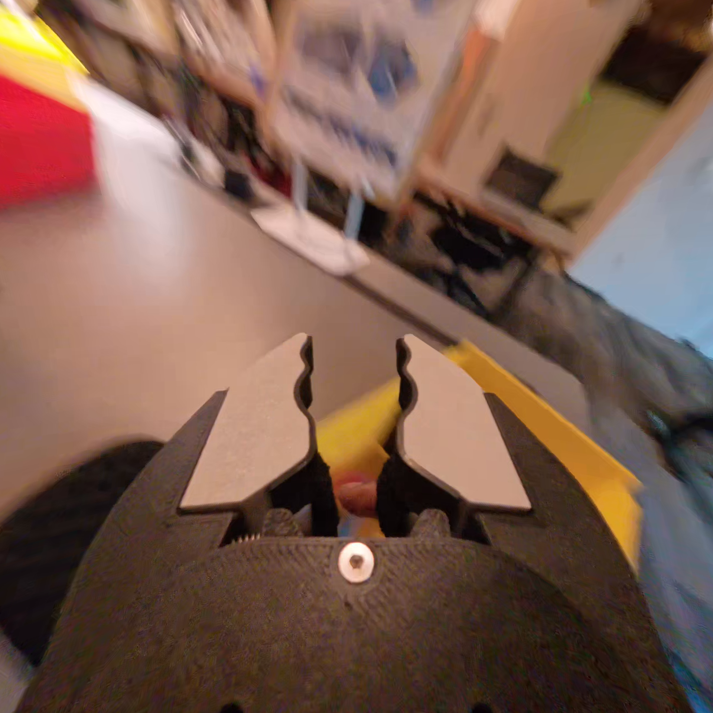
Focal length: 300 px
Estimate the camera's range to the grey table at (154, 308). 0.387 m.
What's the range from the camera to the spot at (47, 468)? 0.236 m.
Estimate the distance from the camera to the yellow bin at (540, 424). 0.342 m.
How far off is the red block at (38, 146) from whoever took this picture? 0.434 m.
